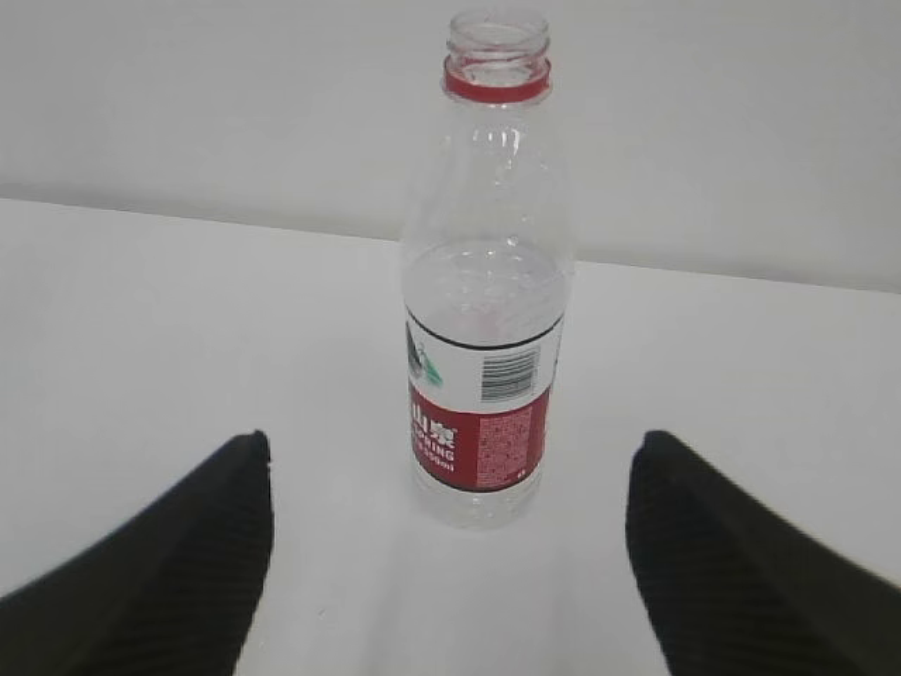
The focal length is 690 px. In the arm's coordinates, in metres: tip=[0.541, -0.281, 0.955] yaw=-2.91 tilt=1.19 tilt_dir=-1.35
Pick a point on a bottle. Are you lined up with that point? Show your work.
Bottle: at (486, 354)
Going straight down, the gripper lands: below the image
Error right in the image ≈ 0.019 m
Error up in the image ≈ 0.094 m
Image right, in the arm's axes = (cos(yaw), sin(yaw)) = (cos(-2.91), sin(-2.91)) = (-0.973, -0.230)
Image up, in the arm's axes = (-sin(yaw), cos(yaw)) = (0.230, -0.973)
Move = error right * image right + error up * image up = 0.019 * (-0.973, -0.230) + 0.094 * (0.230, -0.973) = (0.003, -0.096) m
Target = tip + move = (0.541, -0.281) + (0.003, -0.096) = (0.544, -0.377) m
Distance to move = sqrt(0.003^2 + (-0.096)^2) = 0.096 m
Lined up (within 0.02 m)? 0.096 >= 0.02, so no
